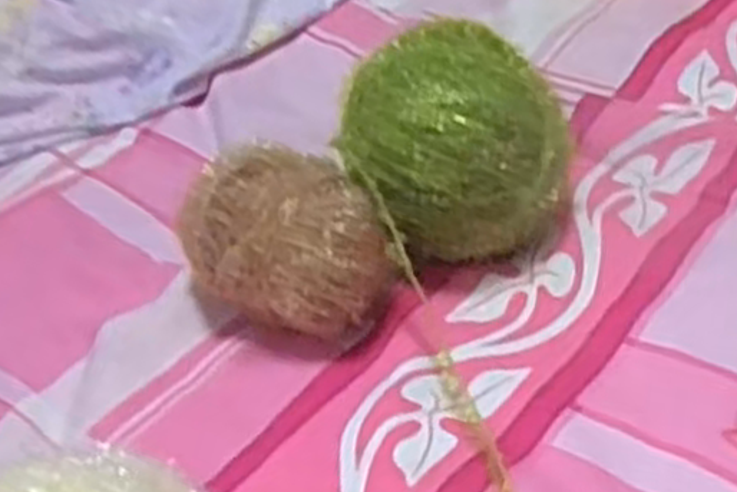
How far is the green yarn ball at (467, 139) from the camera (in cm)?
48.4
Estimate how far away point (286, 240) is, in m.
0.420
